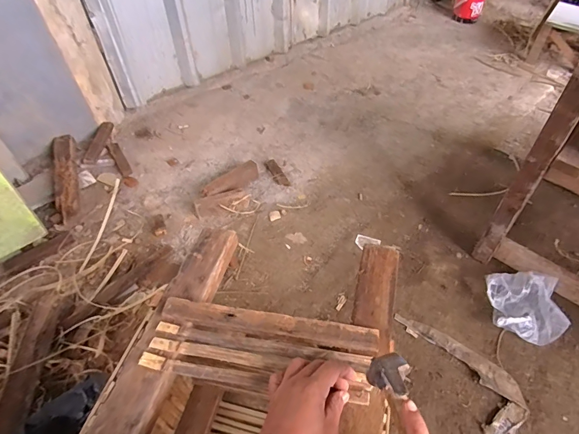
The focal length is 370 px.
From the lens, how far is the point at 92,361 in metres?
0.844

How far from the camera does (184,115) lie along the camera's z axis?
148.5 centimetres

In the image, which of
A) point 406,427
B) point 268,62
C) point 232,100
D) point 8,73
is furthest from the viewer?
point 268,62

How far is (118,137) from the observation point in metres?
1.380

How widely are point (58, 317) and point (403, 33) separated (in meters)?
2.030

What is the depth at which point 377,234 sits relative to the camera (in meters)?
1.076

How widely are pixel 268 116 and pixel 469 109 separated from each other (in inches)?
33.25

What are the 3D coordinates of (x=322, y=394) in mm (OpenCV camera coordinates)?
(38, 195, 403)

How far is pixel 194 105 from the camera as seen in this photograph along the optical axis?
1.530 meters

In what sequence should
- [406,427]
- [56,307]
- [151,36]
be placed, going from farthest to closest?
[151,36] > [56,307] > [406,427]

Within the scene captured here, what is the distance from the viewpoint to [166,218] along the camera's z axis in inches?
44.18

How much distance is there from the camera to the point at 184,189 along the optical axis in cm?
121.3

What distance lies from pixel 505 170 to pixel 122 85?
1406mm

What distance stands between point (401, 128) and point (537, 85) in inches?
29.42

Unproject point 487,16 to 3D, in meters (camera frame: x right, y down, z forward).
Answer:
(1.175, -1.185, 2.093)

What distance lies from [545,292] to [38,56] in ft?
5.424

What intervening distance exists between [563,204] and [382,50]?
115.3 cm

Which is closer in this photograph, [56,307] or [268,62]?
[56,307]

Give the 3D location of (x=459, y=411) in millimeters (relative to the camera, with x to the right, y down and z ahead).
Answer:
(360, 412, 751)

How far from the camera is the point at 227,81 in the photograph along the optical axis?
166.2 cm

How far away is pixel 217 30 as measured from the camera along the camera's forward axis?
1.549m

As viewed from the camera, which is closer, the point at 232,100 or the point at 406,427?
the point at 406,427

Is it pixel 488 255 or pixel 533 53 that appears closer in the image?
pixel 488 255
